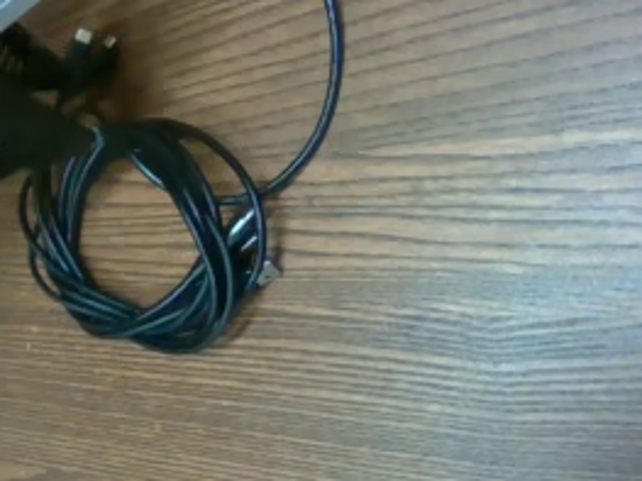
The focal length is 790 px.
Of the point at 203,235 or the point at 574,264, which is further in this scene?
the point at 203,235

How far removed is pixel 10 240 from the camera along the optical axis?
1.460 ft

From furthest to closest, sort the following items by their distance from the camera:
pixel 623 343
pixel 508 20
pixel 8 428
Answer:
pixel 8 428 > pixel 508 20 > pixel 623 343

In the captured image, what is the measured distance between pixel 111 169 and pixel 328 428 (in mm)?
179

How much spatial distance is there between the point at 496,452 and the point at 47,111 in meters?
0.242

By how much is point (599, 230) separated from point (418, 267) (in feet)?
0.233

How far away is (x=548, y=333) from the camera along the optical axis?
329mm

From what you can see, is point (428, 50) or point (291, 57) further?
point (291, 57)

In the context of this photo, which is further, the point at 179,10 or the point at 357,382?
the point at 179,10

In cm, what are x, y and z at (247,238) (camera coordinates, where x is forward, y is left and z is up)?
(37.6, 3.6, 0.1)

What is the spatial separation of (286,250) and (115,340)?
11.0 centimetres

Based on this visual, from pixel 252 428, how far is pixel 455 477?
0.316 ft

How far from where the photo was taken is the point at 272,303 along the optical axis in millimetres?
376

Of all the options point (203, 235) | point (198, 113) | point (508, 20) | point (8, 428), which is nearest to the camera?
point (508, 20)

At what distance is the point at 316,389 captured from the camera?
364mm

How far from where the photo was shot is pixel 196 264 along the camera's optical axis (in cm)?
38.0

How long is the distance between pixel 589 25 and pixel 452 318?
4.95 inches

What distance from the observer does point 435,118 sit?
1.158 ft

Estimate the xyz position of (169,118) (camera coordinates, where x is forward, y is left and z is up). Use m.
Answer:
(0.404, 0.078, 0.062)

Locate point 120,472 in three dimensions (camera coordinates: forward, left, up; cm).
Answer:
(40.4, 10.6, -12.3)

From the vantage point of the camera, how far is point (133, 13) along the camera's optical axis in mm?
420

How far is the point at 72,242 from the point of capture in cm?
41.8

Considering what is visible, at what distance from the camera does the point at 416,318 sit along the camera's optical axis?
34.9 centimetres
